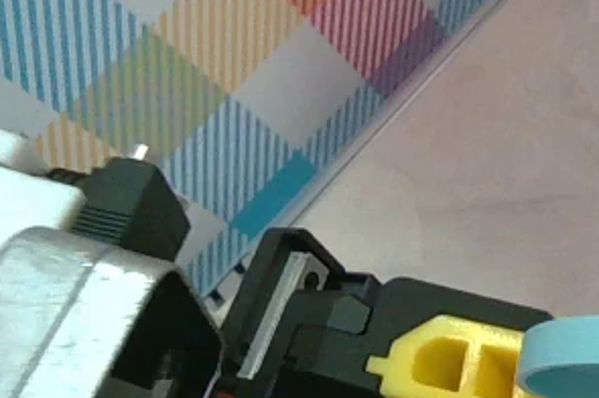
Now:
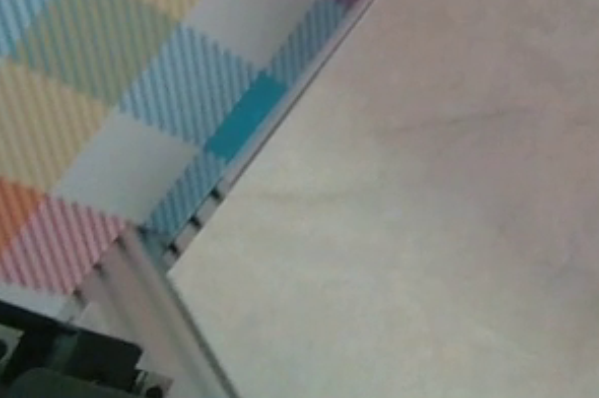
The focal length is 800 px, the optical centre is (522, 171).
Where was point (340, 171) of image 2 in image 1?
[380, 249]
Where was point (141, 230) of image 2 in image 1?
hidden
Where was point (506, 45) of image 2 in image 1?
[556, 136]
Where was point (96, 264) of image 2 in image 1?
hidden
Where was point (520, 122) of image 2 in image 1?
[571, 208]
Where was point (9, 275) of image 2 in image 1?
hidden
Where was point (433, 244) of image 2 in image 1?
hidden
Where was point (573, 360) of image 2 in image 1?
out of view
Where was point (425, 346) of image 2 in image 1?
out of view
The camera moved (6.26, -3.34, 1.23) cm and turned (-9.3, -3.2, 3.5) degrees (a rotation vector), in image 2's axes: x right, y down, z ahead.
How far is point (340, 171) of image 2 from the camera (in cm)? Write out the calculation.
Same point in image 1: (380, 249)
Lens distortion: small
With the camera's turn undone = (380, 249) rotated by (9.3, 3.2, -3.5) degrees = (427, 126)
Disparity in x = 427 - 340 = 87 px
Pixels from centre = 427 - 522 = -95 px
Depth = (focal length · move right - pixels from centre · move ahead) / disparity = (800 · 6.26 - (-95) · 1.23) / 87 = (5008 - (-116.85)) / 87 = 5124.85 / 87 = 58.9 cm
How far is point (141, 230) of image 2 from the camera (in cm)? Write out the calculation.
Same point in image 1: hidden, so can't triangulate
Depth ≈ 69.6 cm
